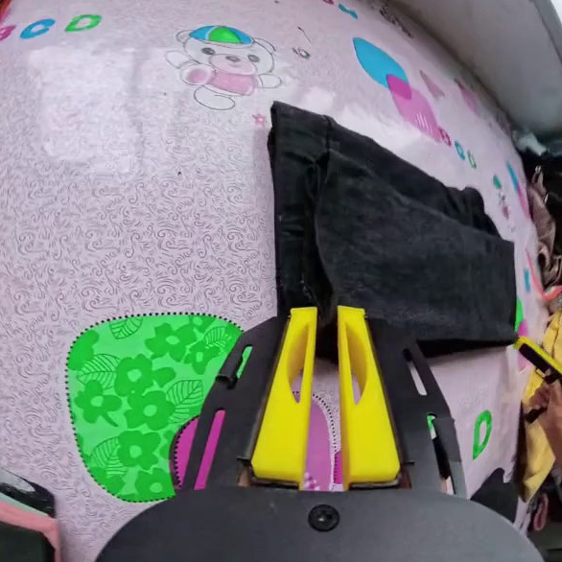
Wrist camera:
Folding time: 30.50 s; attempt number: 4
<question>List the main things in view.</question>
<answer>Gripper, folded black garment, cartoon-print sheet, pile of clothes</answer>
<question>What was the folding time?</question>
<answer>30.50 s</answer>
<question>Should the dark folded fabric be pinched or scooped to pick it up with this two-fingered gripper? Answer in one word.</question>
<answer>Pinched</answer>
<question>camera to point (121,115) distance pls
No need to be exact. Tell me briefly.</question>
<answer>The depth of point (121,115) is 0.20 meters.</answer>
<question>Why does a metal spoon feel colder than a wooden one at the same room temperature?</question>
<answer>Metal conducts heat away from your hand faster than wood does.</answer>
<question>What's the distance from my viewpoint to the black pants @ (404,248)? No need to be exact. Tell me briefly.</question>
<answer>The black pants @ (404,248) is at a depth of 0.28 meters.</answer>
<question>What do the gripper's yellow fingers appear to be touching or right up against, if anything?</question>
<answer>The folded black cloth</answer>
